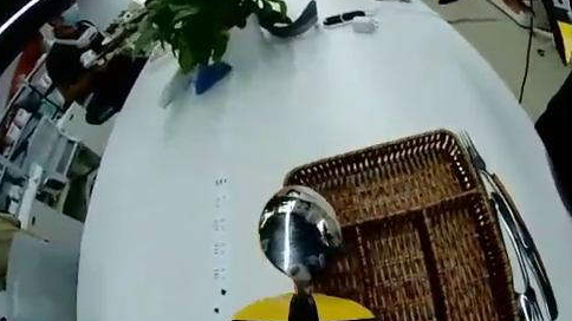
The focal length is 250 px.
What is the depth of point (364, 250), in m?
0.308
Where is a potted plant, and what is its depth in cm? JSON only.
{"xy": [194, 11], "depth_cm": 37.3}
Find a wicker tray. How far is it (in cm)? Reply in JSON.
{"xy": [423, 262], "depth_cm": 27.7}
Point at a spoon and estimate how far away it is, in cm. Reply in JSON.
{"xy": [299, 227], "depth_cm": 13.2}
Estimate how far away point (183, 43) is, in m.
0.436
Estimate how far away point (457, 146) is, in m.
0.280
